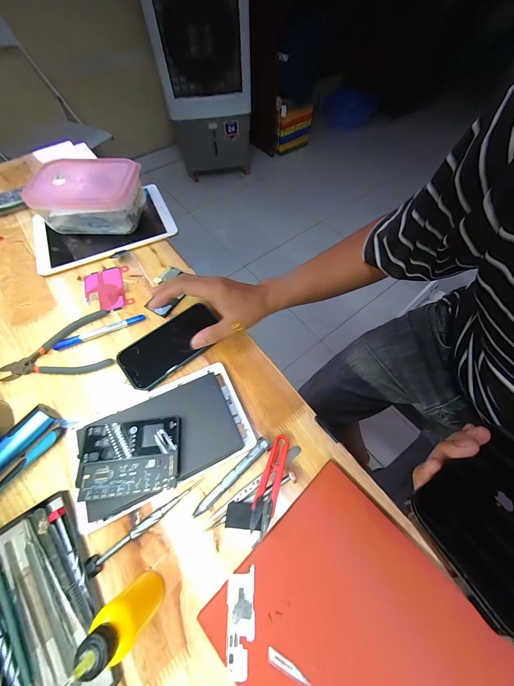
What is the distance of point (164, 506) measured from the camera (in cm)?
27.0

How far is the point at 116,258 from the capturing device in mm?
435

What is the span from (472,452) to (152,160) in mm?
1833

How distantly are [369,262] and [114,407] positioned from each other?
405 mm

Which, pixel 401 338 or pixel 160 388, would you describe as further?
pixel 401 338

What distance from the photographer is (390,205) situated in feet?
5.753

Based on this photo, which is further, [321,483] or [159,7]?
[159,7]

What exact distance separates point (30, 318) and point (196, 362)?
27.4cm

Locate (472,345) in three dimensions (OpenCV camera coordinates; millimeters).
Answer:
(308, 4, 353)

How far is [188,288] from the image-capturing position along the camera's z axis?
0.302 m

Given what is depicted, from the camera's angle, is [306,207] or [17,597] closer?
[17,597]

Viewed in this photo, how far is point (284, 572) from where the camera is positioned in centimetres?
24.7

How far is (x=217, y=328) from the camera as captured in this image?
0.320 metres

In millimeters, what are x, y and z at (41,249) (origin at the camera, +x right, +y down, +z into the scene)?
(-373, -162, 429)

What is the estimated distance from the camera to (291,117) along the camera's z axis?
1.473 metres

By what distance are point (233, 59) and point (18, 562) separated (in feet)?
5.308

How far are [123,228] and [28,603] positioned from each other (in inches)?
19.68

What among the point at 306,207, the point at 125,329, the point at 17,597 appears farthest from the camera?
the point at 306,207

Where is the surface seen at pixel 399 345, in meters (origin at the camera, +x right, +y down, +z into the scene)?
(0.283, 0.006, 0.491)

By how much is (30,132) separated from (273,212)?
4.342 ft

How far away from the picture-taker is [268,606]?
234mm

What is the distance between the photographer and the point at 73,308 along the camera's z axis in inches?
15.75

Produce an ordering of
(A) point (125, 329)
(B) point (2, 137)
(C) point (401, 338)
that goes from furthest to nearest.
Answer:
1. (B) point (2, 137)
2. (C) point (401, 338)
3. (A) point (125, 329)
